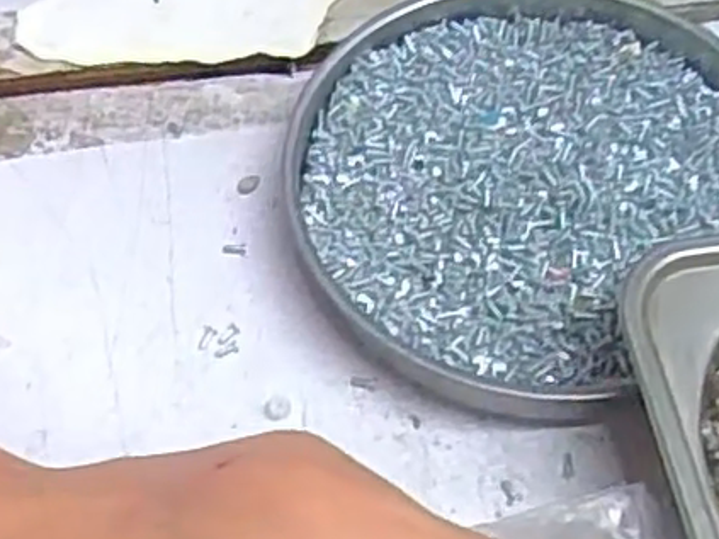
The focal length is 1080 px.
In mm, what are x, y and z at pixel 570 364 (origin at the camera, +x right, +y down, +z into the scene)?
(53, 24, 276)

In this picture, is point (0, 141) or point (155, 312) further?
point (0, 141)

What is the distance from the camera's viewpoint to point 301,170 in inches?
12.06

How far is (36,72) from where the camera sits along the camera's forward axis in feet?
1.105

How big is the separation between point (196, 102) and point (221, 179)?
3.4cm

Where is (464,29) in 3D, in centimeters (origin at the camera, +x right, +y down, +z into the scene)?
(3.3, -7.4, 33.2)

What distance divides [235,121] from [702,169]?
139mm

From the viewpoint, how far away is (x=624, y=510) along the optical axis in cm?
23.4

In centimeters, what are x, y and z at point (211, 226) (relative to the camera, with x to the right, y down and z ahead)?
(-4.3, -1.2, 31.4)

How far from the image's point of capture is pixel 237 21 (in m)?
0.342

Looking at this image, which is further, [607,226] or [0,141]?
[0,141]

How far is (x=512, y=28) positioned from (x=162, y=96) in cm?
11.3

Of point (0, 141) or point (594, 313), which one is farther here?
point (0, 141)

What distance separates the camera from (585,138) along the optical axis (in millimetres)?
316

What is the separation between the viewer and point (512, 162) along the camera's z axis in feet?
1.034

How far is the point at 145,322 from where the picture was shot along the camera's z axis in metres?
0.297

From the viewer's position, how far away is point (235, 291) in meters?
0.302

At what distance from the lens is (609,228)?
30.0 cm

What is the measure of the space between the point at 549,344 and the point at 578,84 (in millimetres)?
89
